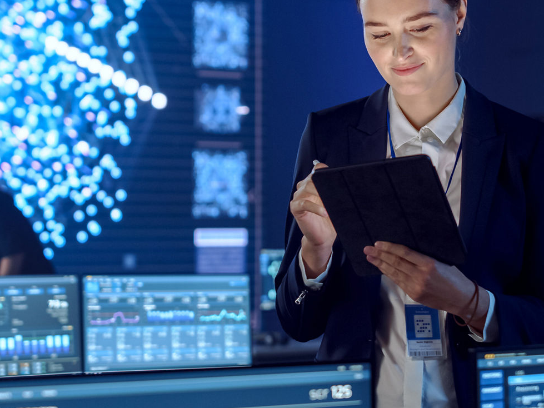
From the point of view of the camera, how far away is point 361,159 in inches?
53.6

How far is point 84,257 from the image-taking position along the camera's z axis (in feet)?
15.3

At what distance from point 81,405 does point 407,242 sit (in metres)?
0.48

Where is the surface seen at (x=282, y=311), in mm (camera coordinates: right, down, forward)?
(17, 175, 1366)

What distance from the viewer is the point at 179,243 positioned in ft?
15.8

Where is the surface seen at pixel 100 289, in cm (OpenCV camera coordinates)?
(-58, 29, 286)

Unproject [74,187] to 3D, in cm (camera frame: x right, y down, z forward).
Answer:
(-108, -9, 463)

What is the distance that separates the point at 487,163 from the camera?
1304mm

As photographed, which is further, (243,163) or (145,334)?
(243,163)

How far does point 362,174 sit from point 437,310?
0.26 m

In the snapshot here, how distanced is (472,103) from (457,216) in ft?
0.62

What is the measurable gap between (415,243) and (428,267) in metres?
0.04

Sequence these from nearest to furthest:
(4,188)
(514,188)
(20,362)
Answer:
(514,188) < (20,362) < (4,188)

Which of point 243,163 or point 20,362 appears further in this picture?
point 243,163

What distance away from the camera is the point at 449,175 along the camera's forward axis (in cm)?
135

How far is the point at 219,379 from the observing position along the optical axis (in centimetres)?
104

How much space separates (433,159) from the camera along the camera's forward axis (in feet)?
4.47

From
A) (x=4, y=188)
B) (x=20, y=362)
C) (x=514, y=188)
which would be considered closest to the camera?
(x=514, y=188)

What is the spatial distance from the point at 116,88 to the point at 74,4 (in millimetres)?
503

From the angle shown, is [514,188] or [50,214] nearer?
[514,188]

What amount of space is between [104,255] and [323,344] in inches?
140

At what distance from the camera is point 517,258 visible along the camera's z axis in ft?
4.31

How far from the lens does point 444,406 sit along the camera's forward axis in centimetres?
122
